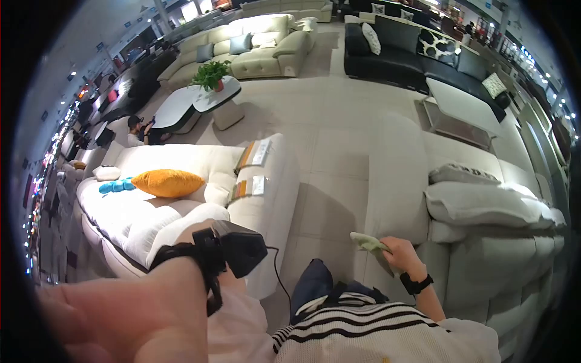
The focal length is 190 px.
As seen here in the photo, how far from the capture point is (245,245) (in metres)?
0.118

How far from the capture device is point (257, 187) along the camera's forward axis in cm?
98.5

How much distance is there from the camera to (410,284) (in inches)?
14.91

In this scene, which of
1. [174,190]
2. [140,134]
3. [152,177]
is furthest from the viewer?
[140,134]

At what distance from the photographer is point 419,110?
6.063ft

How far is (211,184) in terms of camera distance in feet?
3.937

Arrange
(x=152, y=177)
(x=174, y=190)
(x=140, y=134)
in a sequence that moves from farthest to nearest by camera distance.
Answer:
(x=140, y=134) > (x=174, y=190) > (x=152, y=177)

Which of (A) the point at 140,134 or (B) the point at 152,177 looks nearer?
(B) the point at 152,177

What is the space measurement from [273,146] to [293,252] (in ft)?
2.697

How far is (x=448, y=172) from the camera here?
0.840 metres

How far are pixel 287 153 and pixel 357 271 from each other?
1045 mm

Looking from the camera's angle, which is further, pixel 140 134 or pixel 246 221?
pixel 140 134

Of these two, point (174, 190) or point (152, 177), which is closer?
point (152, 177)

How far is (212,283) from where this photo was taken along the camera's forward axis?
0.369 ft

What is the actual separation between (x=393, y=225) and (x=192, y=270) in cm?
97.0

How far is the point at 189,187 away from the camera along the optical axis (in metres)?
1.057

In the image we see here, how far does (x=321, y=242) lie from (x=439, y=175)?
979 millimetres

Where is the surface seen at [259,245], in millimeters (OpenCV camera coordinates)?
(-29, 40, 121)

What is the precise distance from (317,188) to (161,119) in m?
2.149

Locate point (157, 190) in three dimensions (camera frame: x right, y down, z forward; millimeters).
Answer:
(-857, 20, 866)

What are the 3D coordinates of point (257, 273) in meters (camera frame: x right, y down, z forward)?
(-0.234, 0.461, 0.900)

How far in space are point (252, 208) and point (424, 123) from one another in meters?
2.142

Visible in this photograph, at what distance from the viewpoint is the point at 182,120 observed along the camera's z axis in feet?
6.076
